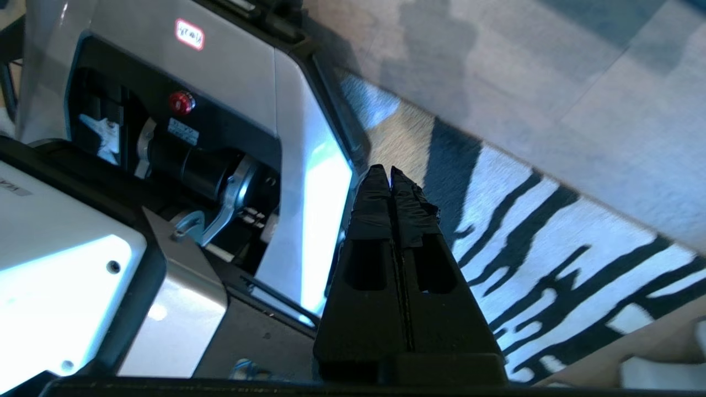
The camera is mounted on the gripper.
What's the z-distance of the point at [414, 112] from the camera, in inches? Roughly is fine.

~24in.

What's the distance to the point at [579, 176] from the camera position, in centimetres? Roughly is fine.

~60cm.

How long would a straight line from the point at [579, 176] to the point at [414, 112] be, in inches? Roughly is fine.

~12in.

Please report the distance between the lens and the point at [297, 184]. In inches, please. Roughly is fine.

~17in.

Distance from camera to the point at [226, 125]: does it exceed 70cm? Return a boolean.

False

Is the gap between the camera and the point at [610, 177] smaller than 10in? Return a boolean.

False

